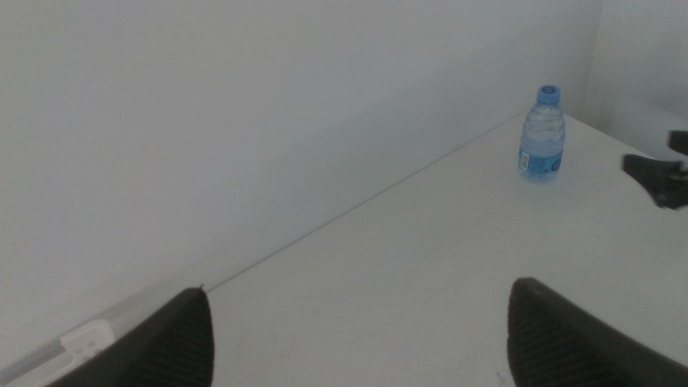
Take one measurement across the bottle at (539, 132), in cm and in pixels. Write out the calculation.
True size ≈ 6.4 cm
Opposite edges: (522, 130), (564, 137)
Size in the image = √((564 − 522)² + (137 − 130)²) = 43 px
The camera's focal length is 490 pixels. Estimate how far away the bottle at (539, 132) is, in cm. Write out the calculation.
Distance from the camera = focal length × true size / size in the image = 490 × 6.4 / 43 = 72.9 cm
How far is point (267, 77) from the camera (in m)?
0.607
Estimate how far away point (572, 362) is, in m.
0.089
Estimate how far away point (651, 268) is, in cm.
65.8
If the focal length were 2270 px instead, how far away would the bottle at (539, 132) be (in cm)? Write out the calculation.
Distance from the camera = focal length × true size / size in the image = 2270 × 6.4 / 43 = 337.9 cm
